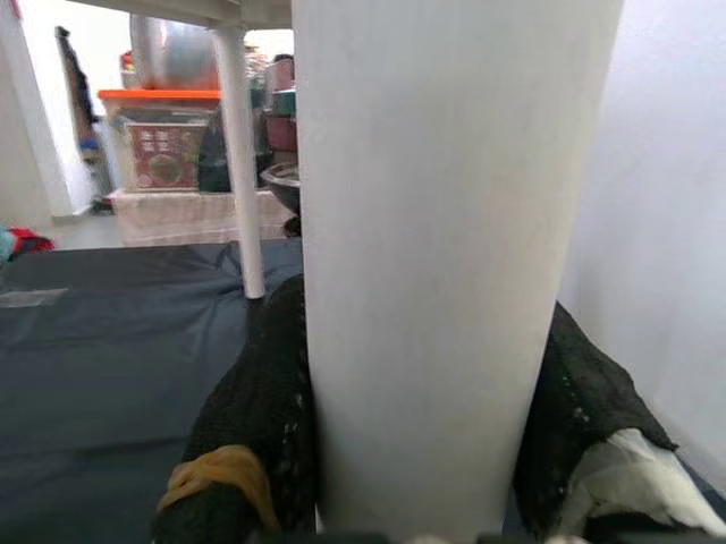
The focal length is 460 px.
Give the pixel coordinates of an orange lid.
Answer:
(159, 94)

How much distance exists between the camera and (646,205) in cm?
48.1

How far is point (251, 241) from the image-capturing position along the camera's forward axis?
0.606m

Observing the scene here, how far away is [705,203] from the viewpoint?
416 millimetres

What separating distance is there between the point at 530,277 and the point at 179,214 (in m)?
1.397

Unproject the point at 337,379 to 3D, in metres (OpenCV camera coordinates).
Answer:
(-0.004, 0.015, 0.060)

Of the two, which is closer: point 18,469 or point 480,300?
point 480,300

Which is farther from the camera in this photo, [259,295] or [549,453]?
[259,295]

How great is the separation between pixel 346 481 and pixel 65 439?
1.515 ft

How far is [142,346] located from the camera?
1.840 feet

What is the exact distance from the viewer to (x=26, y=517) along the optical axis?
0.344 m

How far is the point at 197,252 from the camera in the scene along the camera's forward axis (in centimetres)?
85.2

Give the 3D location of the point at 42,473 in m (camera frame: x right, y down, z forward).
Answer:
(-0.271, 0.173, 0.382)

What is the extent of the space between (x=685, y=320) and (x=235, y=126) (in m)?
0.517

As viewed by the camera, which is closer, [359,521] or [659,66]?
[359,521]

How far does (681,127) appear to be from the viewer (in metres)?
0.437

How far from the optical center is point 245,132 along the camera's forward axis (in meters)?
0.542

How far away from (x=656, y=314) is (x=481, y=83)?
518 mm
